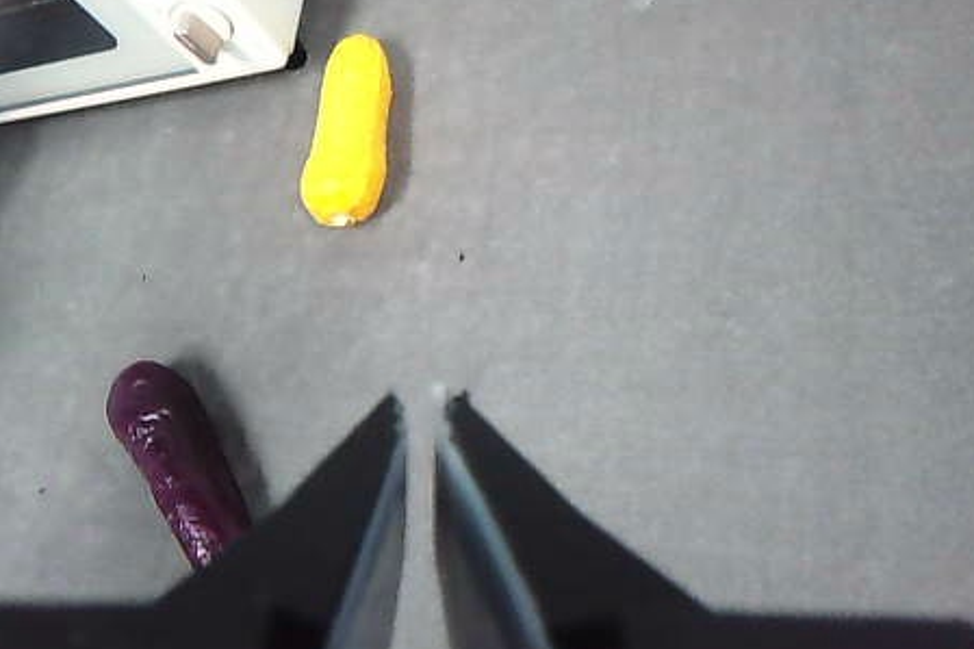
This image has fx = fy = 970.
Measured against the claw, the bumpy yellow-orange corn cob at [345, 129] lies left.
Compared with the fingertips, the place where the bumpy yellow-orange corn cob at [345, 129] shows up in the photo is higher.
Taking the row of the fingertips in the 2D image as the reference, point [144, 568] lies below it.
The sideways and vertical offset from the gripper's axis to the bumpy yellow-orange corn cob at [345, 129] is 4.7 cm to the left and 7.5 cm down.
